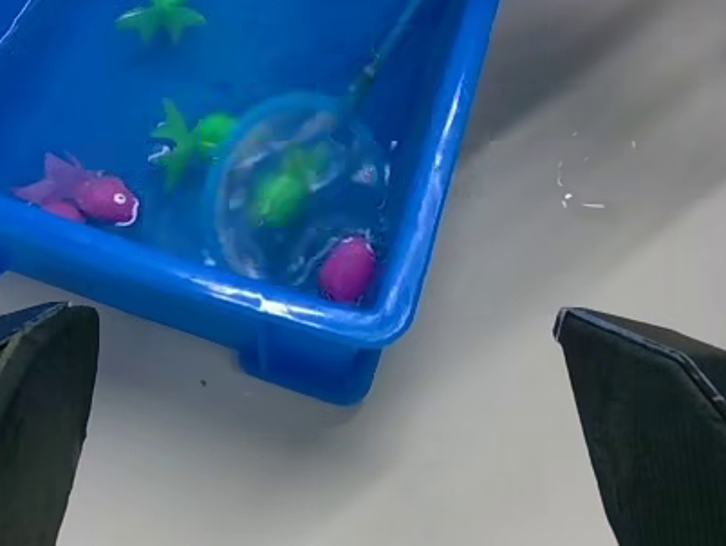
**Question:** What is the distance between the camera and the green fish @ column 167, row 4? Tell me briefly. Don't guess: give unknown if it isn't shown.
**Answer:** I'd say 275 millimeters.

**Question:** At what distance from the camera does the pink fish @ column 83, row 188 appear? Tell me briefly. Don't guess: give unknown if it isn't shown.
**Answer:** The camera is 238 millimeters from the pink fish @ column 83, row 188.

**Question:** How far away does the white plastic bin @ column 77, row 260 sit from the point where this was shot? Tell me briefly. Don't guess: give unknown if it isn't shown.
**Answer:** unknown

